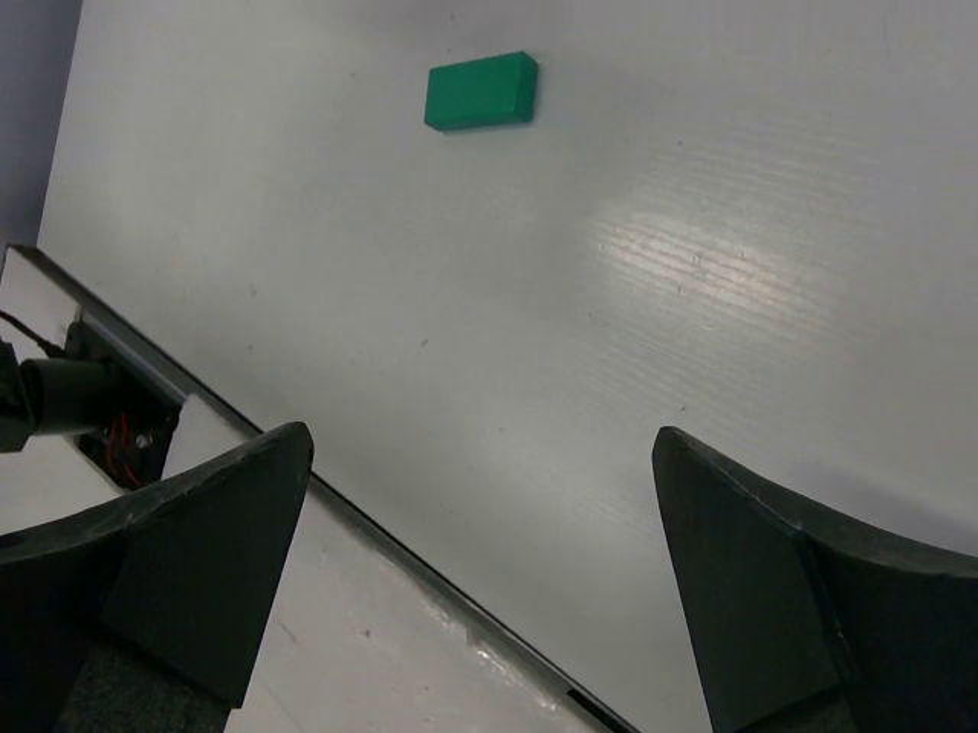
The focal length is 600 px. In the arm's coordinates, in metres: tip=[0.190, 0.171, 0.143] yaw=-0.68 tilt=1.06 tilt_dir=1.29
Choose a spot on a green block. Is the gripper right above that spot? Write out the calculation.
Green block: pixel (483, 92)
Spot straight below the gripper: (664, 423)
Gap right in the picture ≈ -0.082 m
Gap up in the picture ≈ 0.162 m
Picture right, in the arm's axes = (cos(yaw), sin(yaw)) = (cos(-0.68), sin(-0.68)) = (0.778, -0.629)
Picture up, in the arm's axes = (-sin(yaw), cos(yaw)) = (0.629, 0.778)
Move = gap right × picture right + gap up × picture up = -0.082 × (0.778, -0.629) + 0.162 × (0.629, 0.778) = (0.038, 0.178) m
New position = tip + move = (0.190, 0.171) + (0.038, 0.178) = (0.228, 0.349) m
Distance to move = √(0.038² + 0.178²) = 0.182 m
Lined up (within 0.02 m)? 0.182 ≥ 0.02, so no
